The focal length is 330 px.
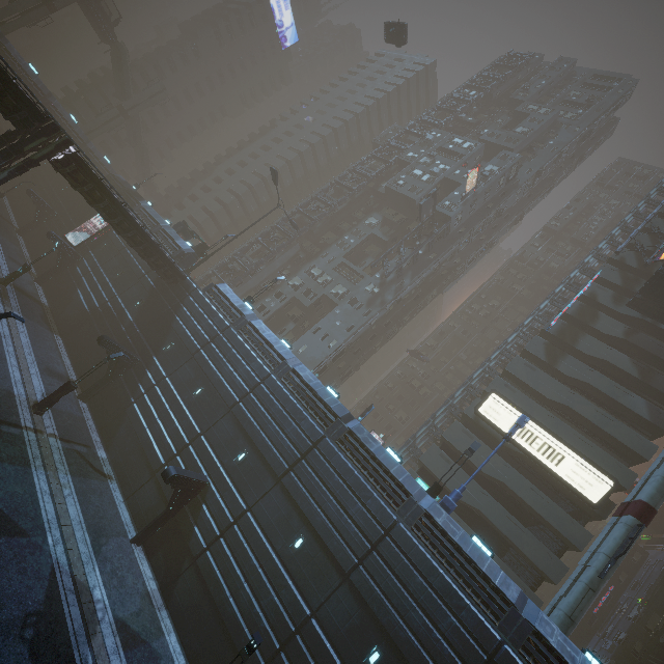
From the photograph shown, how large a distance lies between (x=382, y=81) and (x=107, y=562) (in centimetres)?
8910

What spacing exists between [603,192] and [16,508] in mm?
104584

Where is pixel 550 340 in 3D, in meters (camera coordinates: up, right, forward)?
(-0.88, 21.91, 33.31)

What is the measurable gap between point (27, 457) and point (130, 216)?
16.6 m

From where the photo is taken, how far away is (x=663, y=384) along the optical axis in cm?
2823

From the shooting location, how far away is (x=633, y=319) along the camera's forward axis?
3198cm

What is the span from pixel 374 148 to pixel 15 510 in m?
64.1

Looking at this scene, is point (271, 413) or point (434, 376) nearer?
point (271, 413)

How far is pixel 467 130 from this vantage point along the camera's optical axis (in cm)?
5681

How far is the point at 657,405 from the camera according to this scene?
94.0ft

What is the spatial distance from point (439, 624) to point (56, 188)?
62.8 m

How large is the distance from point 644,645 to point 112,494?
45.7 meters

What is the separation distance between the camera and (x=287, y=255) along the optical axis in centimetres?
4884

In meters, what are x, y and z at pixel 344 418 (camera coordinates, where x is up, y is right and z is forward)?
(-5.57, 0.83, 21.33)

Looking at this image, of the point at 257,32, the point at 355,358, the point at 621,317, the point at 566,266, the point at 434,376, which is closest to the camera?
the point at 621,317

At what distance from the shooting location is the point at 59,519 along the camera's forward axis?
15.9 meters

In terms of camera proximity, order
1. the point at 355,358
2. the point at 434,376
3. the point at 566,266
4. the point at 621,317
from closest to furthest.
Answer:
the point at 621,317
the point at 355,358
the point at 434,376
the point at 566,266

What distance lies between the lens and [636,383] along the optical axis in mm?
29344

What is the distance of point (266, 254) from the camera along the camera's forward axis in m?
49.1

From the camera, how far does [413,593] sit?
15.5m

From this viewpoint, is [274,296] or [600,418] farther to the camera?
[274,296]

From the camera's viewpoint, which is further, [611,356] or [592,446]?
[611,356]

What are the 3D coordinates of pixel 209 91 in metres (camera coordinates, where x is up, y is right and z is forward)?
(54.39, -27.84, 75.19)
